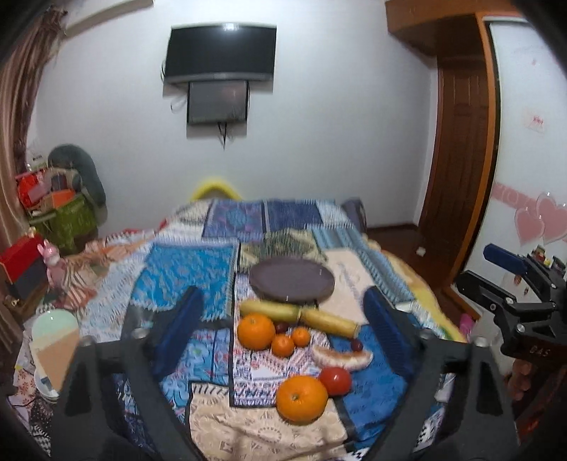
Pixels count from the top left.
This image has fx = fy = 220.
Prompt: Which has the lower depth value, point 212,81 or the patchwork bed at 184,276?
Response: The patchwork bed at 184,276

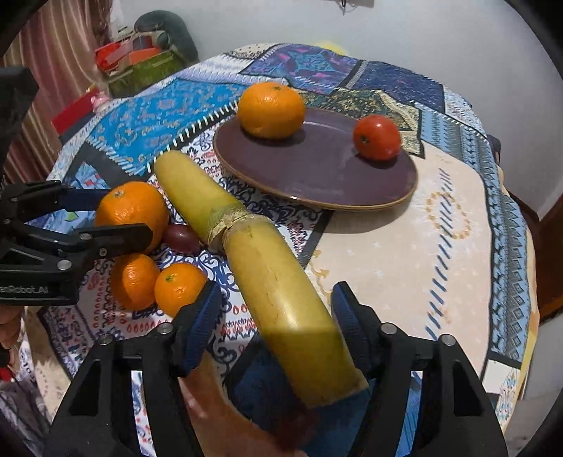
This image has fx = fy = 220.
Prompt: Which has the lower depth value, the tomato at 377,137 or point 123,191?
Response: Point 123,191

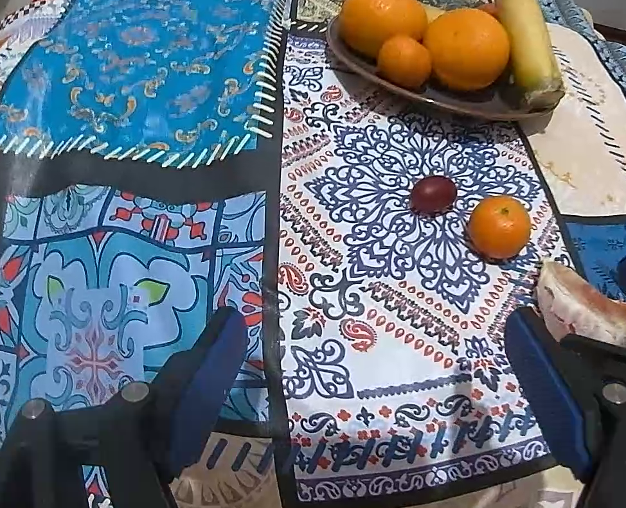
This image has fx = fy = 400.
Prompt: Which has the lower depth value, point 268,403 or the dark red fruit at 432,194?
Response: Point 268,403

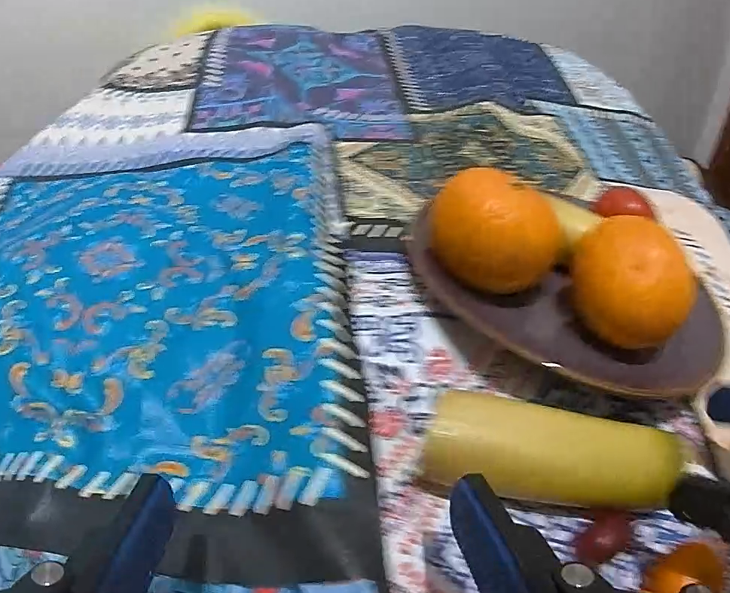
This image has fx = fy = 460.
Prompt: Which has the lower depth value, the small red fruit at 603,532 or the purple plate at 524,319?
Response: The small red fruit

